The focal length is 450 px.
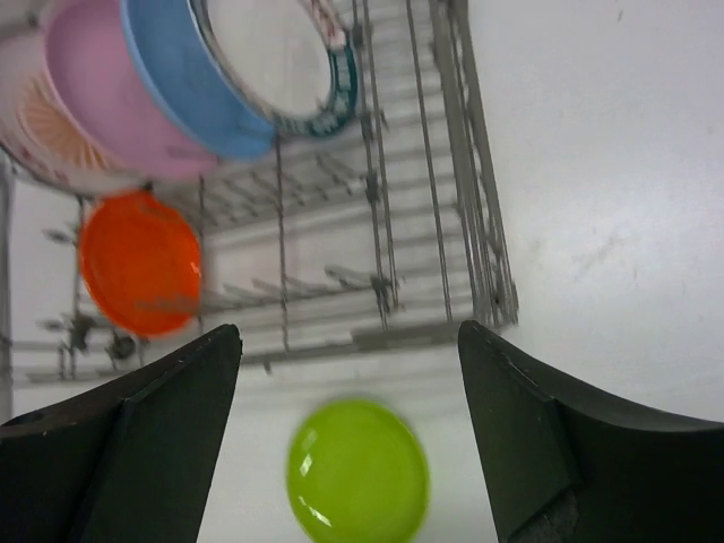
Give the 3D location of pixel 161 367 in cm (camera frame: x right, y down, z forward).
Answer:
(-4.7, 2.1, 10.4)

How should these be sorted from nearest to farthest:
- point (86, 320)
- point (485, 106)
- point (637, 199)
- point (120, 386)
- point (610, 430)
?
point (610, 430)
point (120, 386)
point (637, 199)
point (485, 106)
point (86, 320)

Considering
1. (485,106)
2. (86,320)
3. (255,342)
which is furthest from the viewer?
(86,320)

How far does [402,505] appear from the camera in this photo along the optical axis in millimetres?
411

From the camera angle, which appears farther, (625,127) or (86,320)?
(86,320)

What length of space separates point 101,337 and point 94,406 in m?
0.605

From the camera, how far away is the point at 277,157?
1.725ft

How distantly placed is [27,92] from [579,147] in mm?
541

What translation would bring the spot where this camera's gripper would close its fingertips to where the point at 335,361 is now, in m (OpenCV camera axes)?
(-0.025, 0.072, 0.323)

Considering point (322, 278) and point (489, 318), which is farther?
point (322, 278)

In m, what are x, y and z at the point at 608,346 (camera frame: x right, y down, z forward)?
(0.211, 0.062, 0.384)

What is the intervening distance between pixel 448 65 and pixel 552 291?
0.853 ft

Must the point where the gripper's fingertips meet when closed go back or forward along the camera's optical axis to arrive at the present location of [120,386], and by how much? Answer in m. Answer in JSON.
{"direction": "back", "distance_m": 0.056}

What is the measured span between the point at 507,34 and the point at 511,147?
126 mm

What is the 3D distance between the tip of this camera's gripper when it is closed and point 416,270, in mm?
313

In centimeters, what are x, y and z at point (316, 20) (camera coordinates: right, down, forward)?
(-4.8, -25.4, 44.4)

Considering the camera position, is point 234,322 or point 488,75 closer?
point 488,75

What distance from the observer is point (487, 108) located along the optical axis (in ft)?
1.484

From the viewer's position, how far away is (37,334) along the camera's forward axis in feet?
2.122

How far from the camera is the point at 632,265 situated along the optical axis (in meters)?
0.387

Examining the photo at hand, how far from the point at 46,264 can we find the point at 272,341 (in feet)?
1.362

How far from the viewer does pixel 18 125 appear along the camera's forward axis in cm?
42.8

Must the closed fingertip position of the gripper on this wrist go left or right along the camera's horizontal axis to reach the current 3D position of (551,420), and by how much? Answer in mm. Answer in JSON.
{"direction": "right", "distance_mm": 37}

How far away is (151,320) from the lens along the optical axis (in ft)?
1.551

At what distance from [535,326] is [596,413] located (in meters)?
0.357

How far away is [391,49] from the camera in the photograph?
500 millimetres

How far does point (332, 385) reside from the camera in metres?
0.469
